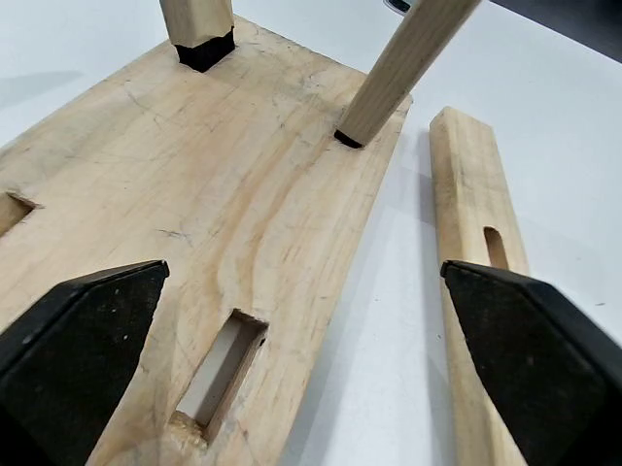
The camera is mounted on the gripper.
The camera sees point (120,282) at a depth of 0.080 m.
